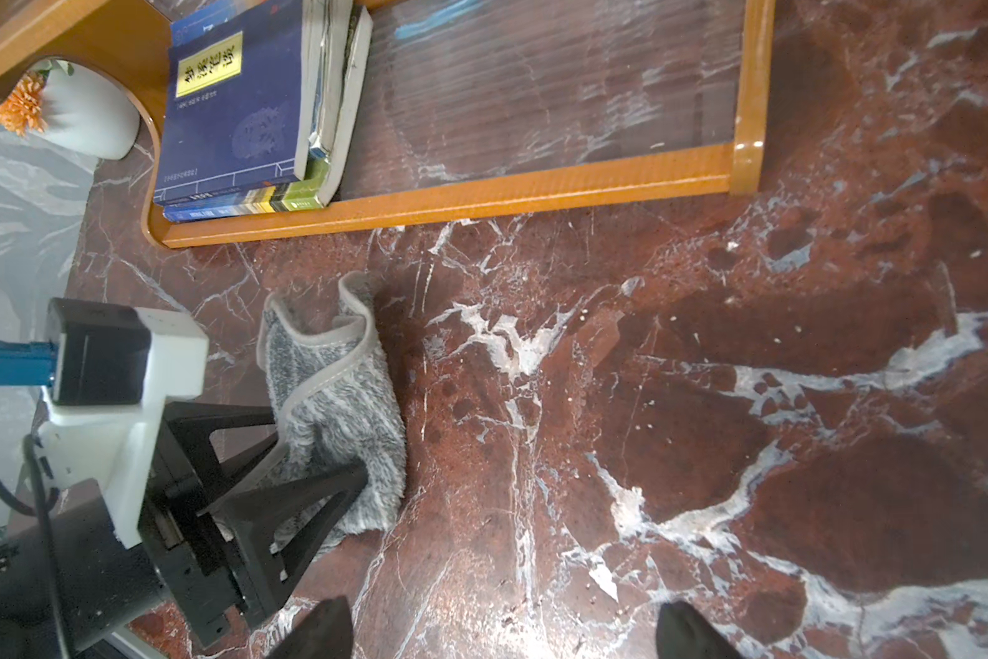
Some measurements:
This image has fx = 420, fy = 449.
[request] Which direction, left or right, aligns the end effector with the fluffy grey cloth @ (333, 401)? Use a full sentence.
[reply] Horizontally, the fluffy grey cloth @ (333, 401) is offset from the gripper to the left.
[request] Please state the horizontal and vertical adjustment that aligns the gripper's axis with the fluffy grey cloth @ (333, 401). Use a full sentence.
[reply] The alignment correction needed for the fluffy grey cloth @ (333, 401) in the gripper frame is 9.1 cm to the left and 2.3 cm down.
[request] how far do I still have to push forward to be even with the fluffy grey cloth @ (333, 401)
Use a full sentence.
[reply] The along-axis distance from the fingertips to the fluffy grey cloth @ (333, 401) works out to 13.3 cm.
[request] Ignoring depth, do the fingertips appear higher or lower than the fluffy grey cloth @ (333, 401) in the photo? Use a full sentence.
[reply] The fingertips are lower in the photo.
